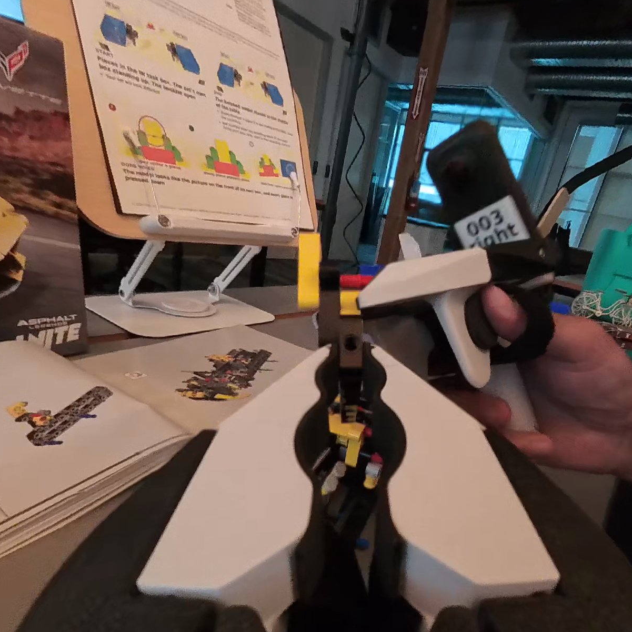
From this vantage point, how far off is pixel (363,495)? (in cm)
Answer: 25.0 centimetres
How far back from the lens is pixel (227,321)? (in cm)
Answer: 62.2 centimetres
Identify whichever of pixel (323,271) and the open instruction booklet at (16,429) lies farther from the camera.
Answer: the open instruction booklet at (16,429)
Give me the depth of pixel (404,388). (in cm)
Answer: 10.6 centimetres
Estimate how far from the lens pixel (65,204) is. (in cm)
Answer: 41.7 centimetres
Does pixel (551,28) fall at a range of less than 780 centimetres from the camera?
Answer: yes
